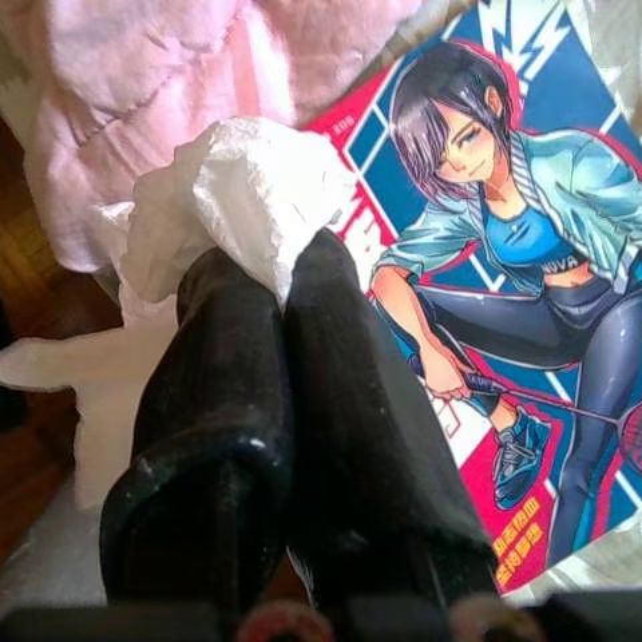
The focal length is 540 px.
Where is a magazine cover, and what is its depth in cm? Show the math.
Location: (511, 230)
Edge pixels: (426, 41), (640, 506)
Apparent size = √((640 - 426)² + (506 - 41)²) = 512 px
Real size ≈ 21.4 cm
Depth = focal length · real size / apparent size = 540 · 21.4 / 512 = 22.6 cm
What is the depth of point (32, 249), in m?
0.727
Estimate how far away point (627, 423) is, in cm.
22.2
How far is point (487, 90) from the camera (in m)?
0.204
